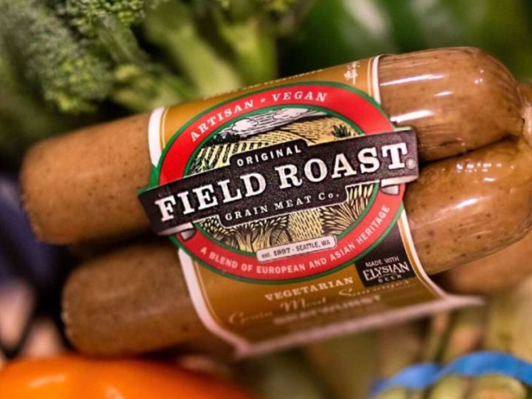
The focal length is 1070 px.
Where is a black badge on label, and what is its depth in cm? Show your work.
Position in the image: (281, 179)
Endpoints: (146, 211), (415, 150)
Span in the image = √((415 - 146)² + (211 - 150)²) = 276 px
Actual span ≈ 7.3 cm
Depth = focal length · actual span / span in the image = 1070 · 7.3 / 276 = 28.3 cm
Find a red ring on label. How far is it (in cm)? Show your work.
Position in the image: (301, 262)
Endpoints: (173, 239), (392, 127)
Span in the image = √((392 - 173)² + (239 - 127)²) = 246 px
Actual span ≈ 6.6 cm
Depth = focal length · actual span / span in the image = 1070 · 6.6 / 246 = 28.7 cm
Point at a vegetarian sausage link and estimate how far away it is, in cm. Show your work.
Position in the image: (408, 93)
Endpoints: (24, 196), (518, 90)
Span in the image = √((518 - 24)² + (196 - 90)²) = 505 px
Actual span ≈ 13.8 cm
Depth = focal length · actual span / span in the image = 1070 · 13.8 / 505 = 29.2 cm
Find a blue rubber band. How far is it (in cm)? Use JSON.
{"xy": [484, 368], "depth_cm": 31.8}
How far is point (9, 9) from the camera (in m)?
0.328
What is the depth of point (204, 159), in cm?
28.6
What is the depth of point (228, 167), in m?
0.285
